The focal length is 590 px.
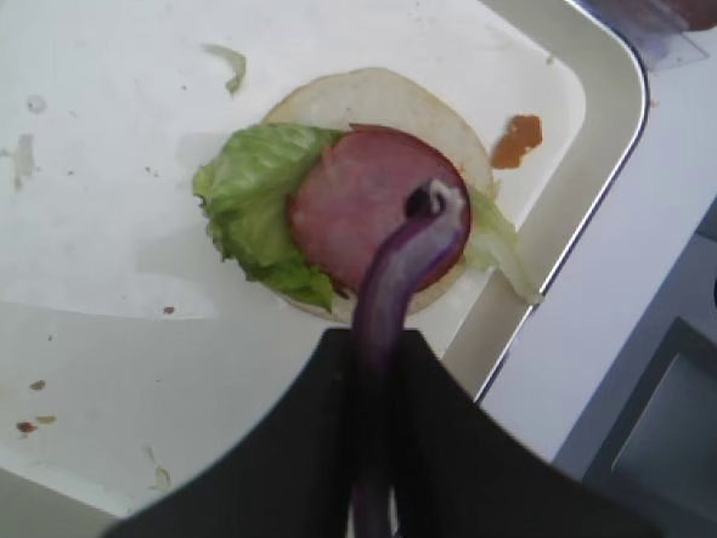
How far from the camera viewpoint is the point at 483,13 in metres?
0.218

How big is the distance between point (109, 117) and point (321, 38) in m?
0.077

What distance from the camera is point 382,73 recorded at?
0.203 metres

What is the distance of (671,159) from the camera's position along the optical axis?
0.245 meters

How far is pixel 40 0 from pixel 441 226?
16.5 cm

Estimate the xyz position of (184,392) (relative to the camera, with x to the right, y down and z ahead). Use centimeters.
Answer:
(-6.4, 4.5, 22.3)

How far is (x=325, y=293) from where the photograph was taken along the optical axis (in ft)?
0.586

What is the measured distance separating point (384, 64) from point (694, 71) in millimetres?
131

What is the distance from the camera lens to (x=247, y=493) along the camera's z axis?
65mm

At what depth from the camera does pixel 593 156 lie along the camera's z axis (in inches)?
8.77

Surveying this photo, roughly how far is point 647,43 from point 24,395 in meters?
0.260

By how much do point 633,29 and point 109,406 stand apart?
238 millimetres

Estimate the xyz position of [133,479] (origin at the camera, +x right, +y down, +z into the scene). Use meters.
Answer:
(-0.082, 0.076, 0.225)

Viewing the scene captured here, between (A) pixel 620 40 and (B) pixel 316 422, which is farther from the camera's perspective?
(A) pixel 620 40

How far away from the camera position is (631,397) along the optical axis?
1.556 ft

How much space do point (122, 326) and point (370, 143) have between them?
108 millimetres

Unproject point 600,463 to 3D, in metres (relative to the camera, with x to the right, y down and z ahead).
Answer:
(0.187, 0.150, 0.469)

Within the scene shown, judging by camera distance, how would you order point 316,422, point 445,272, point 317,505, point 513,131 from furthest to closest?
point 513,131 → point 445,272 → point 316,422 → point 317,505

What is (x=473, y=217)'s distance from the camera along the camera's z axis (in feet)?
0.689

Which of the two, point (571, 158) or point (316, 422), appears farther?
point (571, 158)

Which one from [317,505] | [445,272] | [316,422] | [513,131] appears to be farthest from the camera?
[513,131]

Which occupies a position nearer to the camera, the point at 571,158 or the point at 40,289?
the point at 40,289

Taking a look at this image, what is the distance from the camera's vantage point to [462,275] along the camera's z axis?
0.234 m
